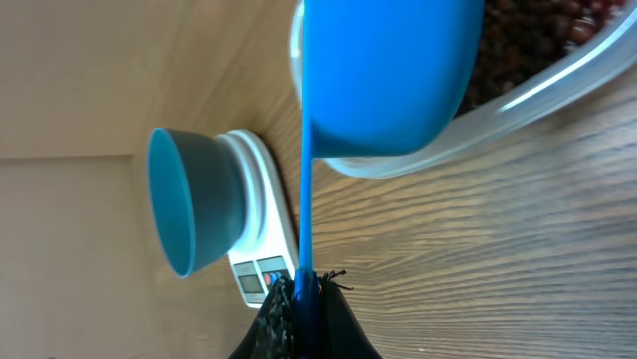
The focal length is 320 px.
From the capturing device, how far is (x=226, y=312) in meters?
0.544

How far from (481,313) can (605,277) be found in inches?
2.74

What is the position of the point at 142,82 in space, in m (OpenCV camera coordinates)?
(-0.373, -0.206, 0.692)

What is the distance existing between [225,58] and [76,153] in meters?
0.753

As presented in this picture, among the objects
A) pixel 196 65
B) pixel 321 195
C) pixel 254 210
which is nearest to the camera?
pixel 321 195

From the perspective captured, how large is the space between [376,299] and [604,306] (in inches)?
5.88

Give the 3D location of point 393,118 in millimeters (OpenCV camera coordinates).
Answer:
(24, -19, 101)

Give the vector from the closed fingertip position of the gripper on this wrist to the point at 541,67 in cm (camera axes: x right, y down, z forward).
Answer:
(8.7, -7.7, 2.8)

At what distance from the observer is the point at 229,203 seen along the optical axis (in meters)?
0.326

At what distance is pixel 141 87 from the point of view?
0.710m

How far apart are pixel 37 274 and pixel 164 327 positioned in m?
0.367

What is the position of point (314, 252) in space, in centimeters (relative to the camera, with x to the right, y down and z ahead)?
(-0.2, 7.5, 32.7)

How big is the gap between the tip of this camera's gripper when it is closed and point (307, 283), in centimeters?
1.8

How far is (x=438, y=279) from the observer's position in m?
0.219

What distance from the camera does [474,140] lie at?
12.5 cm

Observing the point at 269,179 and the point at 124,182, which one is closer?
the point at 269,179

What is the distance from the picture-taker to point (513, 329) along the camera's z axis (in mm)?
184

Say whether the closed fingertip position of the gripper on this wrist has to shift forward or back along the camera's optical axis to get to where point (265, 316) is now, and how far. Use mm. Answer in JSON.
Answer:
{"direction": "back", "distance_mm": 25}

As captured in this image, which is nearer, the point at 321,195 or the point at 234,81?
the point at 321,195

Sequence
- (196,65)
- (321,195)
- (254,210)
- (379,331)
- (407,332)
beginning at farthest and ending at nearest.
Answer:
1. (196,65)
2. (254,210)
3. (321,195)
4. (379,331)
5. (407,332)

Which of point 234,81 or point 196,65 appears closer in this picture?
point 234,81

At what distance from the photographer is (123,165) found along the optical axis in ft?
3.451

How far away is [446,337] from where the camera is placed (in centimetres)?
21.9

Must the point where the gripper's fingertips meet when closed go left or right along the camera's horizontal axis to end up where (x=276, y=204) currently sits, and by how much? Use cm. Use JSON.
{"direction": "left", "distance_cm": 4.1}

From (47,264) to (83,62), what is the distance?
2.003 feet

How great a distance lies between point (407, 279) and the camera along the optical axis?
9.41 inches

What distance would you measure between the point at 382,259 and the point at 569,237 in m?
0.127
